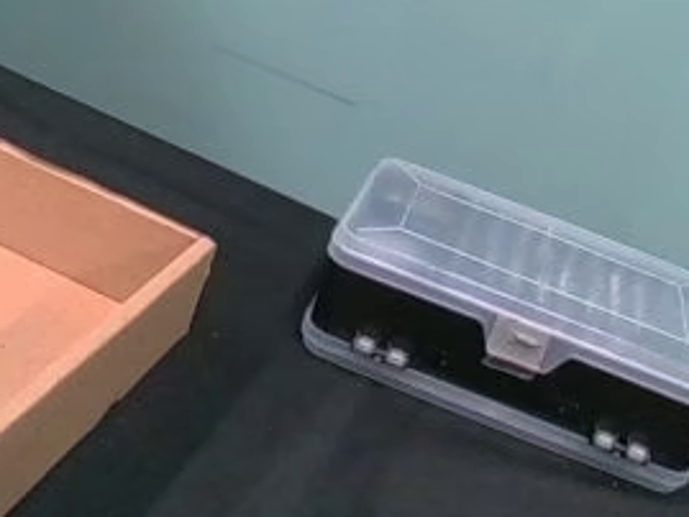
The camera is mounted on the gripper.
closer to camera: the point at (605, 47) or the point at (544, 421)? The point at (544, 421).
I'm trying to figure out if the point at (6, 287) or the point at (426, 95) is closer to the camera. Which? The point at (6, 287).
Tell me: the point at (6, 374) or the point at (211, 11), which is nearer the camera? The point at (6, 374).
